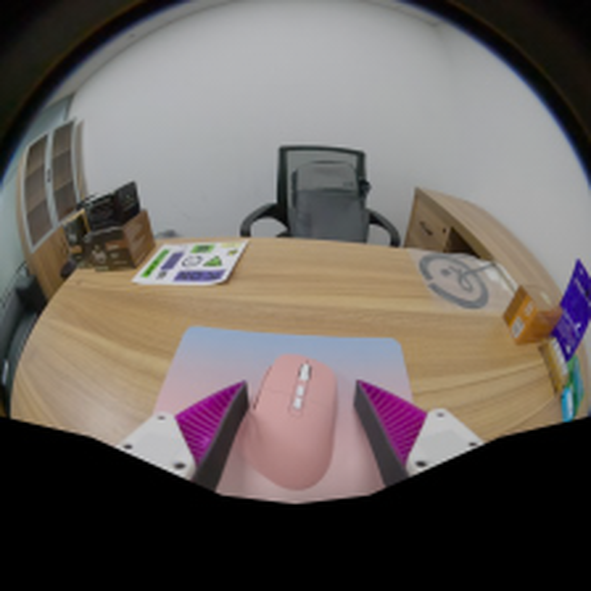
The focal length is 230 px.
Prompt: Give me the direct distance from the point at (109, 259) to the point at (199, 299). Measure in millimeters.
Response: ~273 mm

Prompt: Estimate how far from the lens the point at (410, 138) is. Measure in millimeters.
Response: About 1106 mm.

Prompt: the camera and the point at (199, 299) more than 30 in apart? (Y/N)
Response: N

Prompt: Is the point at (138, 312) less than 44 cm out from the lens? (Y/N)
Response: Y

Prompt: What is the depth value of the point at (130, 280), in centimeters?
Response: 35.5 cm.

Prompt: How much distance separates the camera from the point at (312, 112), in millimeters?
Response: I'd say 1089 mm.

